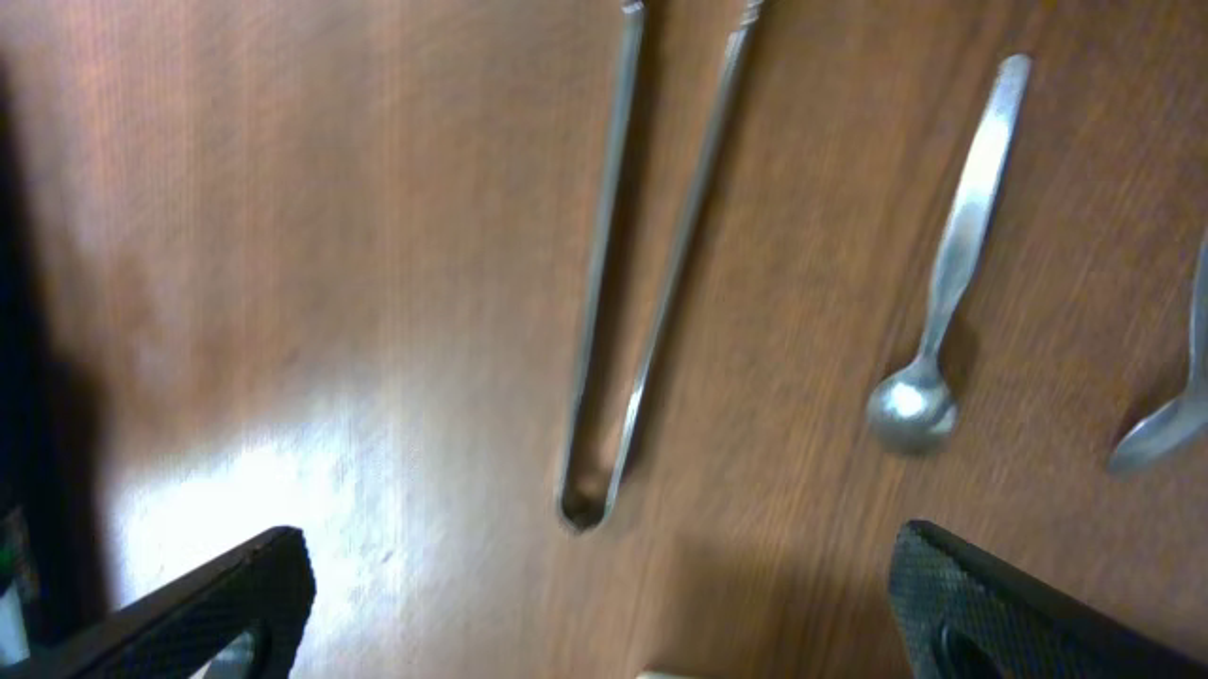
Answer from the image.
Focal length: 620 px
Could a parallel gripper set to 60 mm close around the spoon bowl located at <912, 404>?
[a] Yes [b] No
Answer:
a
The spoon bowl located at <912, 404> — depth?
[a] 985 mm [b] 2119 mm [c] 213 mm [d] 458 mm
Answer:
c
